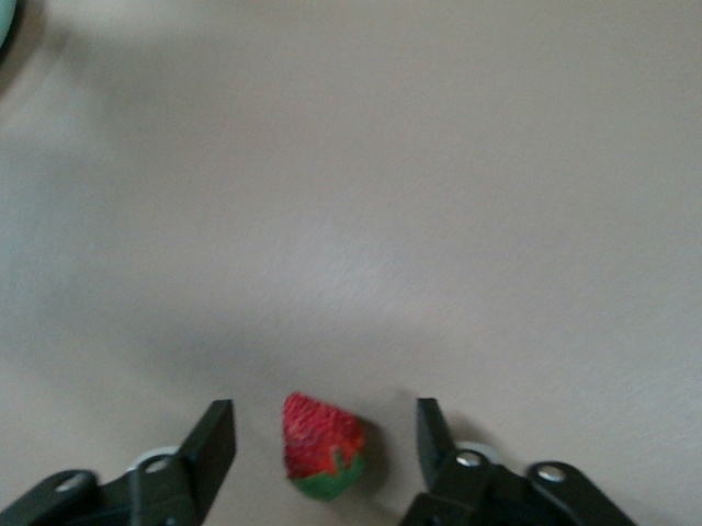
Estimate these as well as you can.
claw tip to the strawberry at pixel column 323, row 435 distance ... 0.7 cm
